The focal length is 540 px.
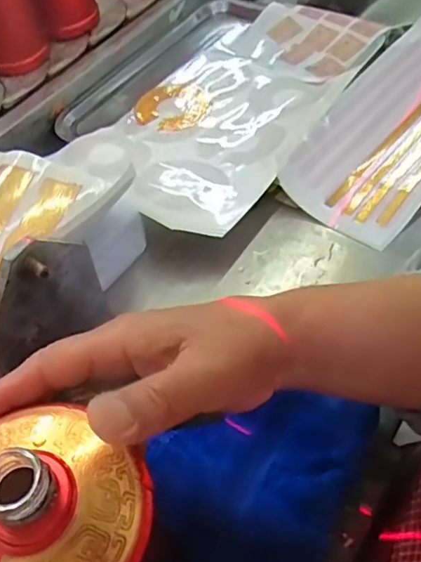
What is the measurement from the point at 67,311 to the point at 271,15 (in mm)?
551

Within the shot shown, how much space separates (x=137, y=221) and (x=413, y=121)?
1.041 ft

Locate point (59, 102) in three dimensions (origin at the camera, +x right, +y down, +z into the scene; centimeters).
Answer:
(-17.8, -20.7, 63.0)

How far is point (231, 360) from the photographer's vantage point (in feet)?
0.745

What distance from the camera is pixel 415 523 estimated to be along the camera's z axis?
32.5 cm

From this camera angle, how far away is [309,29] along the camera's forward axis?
0.723m

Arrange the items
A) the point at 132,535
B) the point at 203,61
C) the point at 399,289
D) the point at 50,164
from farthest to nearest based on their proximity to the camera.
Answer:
the point at 203,61, the point at 50,164, the point at 399,289, the point at 132,535

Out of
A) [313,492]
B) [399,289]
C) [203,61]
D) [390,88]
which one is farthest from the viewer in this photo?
[203,61]

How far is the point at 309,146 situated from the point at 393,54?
0.545 ft

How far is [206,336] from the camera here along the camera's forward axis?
8.93 inches

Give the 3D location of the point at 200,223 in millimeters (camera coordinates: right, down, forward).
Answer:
(-10, -48, 470)

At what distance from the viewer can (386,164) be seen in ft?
1.841

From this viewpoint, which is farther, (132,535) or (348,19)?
(348,19)

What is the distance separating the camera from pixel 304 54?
71.4 cm

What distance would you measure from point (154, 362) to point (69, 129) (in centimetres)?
44.9

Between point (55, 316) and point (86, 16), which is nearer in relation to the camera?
point (55, 316)

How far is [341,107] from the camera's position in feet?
1.911

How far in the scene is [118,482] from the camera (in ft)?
0.664

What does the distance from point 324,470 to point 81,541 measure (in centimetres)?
18.7

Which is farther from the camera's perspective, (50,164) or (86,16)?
(86,16)

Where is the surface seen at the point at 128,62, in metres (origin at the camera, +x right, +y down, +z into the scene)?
(-0.110, -0.287, 0.728)

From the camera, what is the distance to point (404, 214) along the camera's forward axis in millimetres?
519

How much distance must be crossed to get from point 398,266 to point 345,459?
0.692 ft
